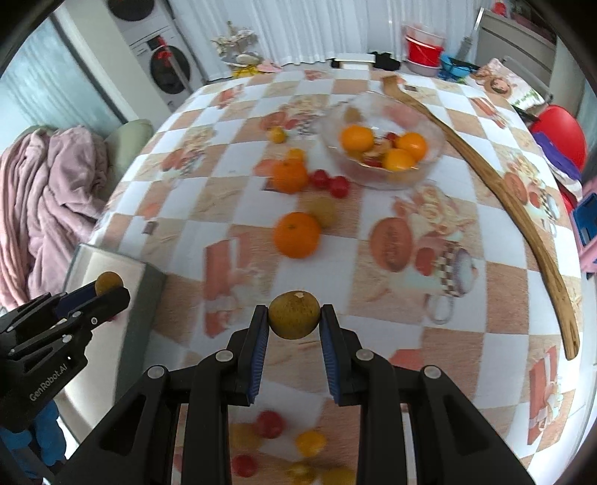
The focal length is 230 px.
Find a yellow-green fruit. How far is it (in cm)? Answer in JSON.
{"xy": [293, 312], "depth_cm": 10.5}
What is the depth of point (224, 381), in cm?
6.6
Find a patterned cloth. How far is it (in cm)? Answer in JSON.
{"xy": [430, 271], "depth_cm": 16.8}
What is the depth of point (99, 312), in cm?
10.7
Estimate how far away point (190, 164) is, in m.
0.30
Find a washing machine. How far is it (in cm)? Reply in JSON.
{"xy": [175, 95], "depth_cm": 138.0}
